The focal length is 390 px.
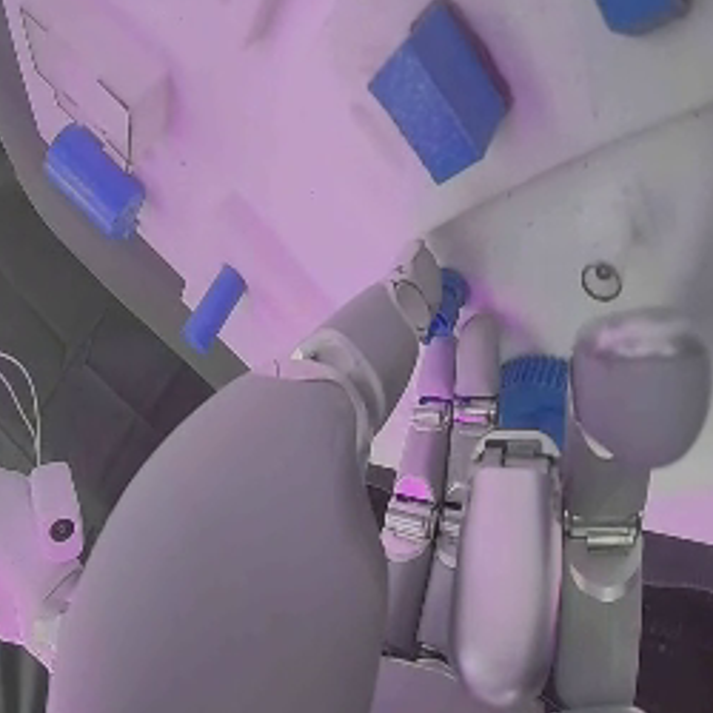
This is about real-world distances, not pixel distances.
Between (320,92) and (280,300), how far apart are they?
11.8 centimetres

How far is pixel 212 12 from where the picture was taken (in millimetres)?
94

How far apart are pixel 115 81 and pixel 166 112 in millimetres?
30

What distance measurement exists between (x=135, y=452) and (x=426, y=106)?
1392mm

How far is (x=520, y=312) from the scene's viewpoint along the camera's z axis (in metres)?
0.122

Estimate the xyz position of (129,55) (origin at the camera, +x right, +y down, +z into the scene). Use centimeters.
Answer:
(-8.4, -9.5, 11.9)

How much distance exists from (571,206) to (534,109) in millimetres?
25

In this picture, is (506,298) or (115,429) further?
(115,429)

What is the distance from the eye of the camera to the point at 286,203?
0.492ft

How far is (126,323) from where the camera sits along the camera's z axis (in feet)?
4.002

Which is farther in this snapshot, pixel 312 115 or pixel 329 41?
pixel 312 115

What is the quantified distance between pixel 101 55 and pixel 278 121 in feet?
0.253

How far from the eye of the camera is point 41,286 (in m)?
1.077

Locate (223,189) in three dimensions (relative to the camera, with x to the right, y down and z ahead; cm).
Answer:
(-6.0, -6.3, 16.8)

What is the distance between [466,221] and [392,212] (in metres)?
0.023

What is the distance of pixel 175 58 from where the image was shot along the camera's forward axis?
12.0 cm

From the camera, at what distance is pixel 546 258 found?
10.1cm

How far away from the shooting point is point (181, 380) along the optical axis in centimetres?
131.0

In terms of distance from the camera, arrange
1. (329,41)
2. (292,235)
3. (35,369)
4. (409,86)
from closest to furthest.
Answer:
(409,86)
(329,41)
(292,235)
(35,369)

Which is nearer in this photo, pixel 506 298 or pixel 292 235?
pixel 506 298

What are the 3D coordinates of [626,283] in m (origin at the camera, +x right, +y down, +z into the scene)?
(0.071, -0.017, 0.089)

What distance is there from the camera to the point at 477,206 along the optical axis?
104 mm

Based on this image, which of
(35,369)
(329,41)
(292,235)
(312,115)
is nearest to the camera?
(329,41)
